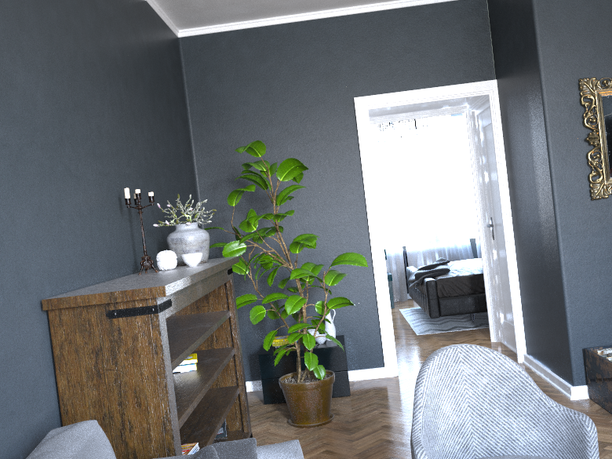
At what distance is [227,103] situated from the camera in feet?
18.7

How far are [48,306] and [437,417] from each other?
4.75 feet

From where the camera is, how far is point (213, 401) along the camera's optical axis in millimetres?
3985

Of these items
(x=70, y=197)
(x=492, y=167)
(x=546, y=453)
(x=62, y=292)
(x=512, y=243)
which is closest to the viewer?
(x=546, y=453)

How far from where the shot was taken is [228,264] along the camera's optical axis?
3932 millimetres

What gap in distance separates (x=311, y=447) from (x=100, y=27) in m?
2.64

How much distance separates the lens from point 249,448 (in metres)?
2.18

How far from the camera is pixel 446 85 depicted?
5616 millimetres

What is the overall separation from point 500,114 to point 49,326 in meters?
4.11

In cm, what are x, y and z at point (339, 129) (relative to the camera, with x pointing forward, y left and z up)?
(566, -27, 81)

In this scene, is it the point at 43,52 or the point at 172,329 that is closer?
the point at 43,52

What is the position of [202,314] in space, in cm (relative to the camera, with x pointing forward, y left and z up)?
(424, 63, -52)

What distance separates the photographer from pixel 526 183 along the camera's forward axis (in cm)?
506

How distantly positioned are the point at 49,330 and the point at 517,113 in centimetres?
375

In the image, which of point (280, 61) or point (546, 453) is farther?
point (280, 61)

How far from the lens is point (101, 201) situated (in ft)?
10.9

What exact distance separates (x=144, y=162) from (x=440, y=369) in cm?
239

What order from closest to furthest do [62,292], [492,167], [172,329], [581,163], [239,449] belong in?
[239,449] < [62,292] < [172,329] < [581,163] < [492,167]

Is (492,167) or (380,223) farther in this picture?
(492,167)

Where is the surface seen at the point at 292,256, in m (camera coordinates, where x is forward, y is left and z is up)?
(5.69, 0.11, -0.22)

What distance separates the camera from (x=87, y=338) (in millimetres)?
2512

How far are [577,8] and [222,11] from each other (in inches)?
99.5

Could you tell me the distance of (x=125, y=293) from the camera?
8.07 ft
